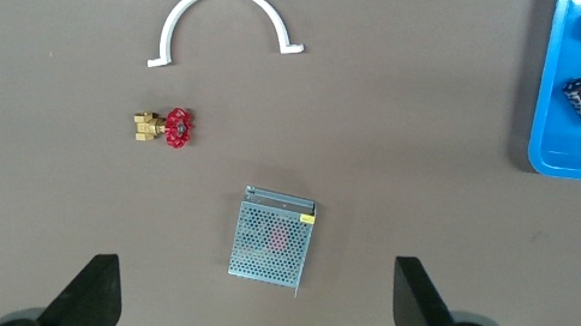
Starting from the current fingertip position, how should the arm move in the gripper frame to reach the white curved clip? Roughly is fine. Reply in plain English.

Should be 1 centimeter right, 10 centimeters up and 43 centimeters forward.

